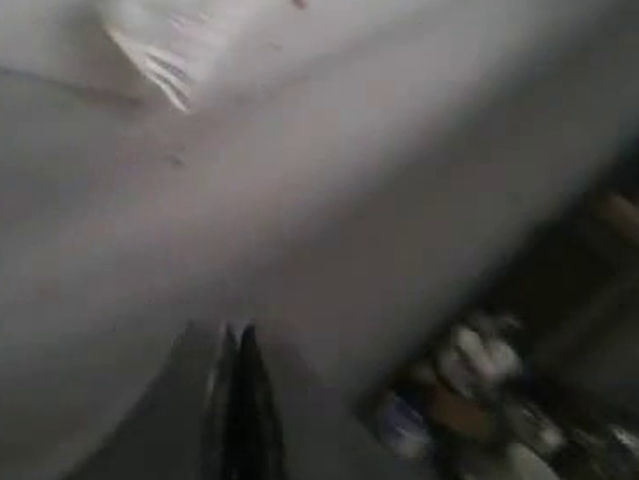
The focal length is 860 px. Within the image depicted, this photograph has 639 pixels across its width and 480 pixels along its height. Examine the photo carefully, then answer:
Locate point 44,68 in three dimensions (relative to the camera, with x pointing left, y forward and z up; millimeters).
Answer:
(326, 986, 203)

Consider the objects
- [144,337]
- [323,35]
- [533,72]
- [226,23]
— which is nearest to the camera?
[226,23]

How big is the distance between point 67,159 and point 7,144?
0.244ft

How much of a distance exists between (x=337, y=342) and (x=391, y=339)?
78 mm

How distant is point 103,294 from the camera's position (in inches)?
44.98

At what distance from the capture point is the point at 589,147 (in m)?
1.167

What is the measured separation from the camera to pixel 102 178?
106.4cm

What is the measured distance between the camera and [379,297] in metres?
1.217

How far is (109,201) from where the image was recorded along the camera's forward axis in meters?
1.080

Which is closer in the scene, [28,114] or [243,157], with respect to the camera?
[28,114]

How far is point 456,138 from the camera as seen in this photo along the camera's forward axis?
44.33 inches

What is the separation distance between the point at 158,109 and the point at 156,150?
56mm

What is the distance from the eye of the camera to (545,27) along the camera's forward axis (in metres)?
1.083

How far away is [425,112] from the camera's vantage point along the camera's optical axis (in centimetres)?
110.1

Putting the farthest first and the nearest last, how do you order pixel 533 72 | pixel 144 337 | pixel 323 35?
pixel 144 337, pixel 533 72, pixel 323 35

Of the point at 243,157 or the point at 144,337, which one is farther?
the point at 144,337

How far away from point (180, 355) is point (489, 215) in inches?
43.75

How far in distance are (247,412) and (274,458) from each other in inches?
0.72

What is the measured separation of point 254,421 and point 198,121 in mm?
981

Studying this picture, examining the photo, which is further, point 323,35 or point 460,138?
point 460,138

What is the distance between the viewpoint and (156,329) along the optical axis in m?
1.182

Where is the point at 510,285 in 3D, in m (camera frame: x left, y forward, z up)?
(-0.260, 1.229, -0.061)

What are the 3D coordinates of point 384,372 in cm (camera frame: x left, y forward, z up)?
(-9.3, 128.0, -19.1)
